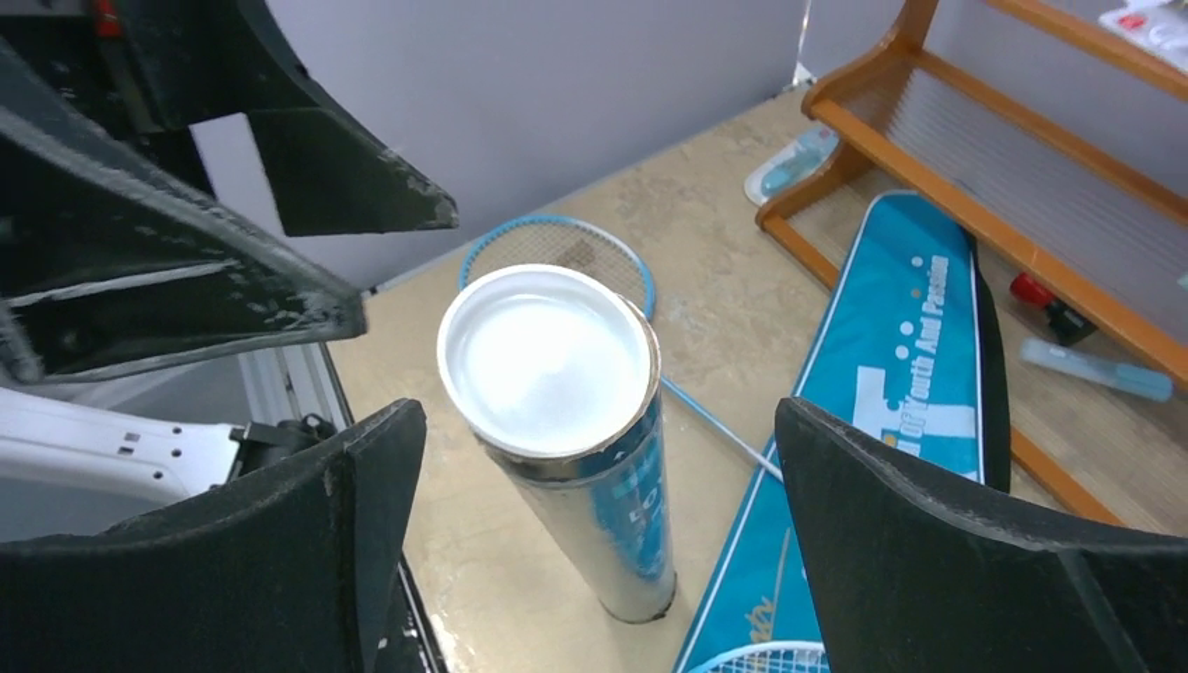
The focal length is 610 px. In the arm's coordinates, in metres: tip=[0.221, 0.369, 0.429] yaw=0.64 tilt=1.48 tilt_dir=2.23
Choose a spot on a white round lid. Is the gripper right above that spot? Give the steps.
White round lid: pixel (542, 340)
Spot straight below the gripper: (663, 644)
Error right in the picture ≈ -0.022 m
Error up in the picture ≈ 0.040 m
Picture right, in the arm's axes = (cos(yaw), sin(yaw)) = (cos(0.64), sin(0.64)) = (0.802, 0.597)
Picture up, in the arm's axes = (-sin(yaw), cos(yaw)) = (-0.597, 0.802)
Move = error right * picture right + error up * picture up = -0.022 * (0.802, 0.597) + 0.040 * (-0.597, 0.802) = (-0.042, 0.019) m
Target = tip + move = (0.221, 0.369) + (-0.042, 0.019) = (0.179, 0.388) m
Length of the move = sqrt((-0.042)^2 + 0.019^2) = 0.046 m
Lined up (within 0.02 m)? 0.046 >= 0.02, so no
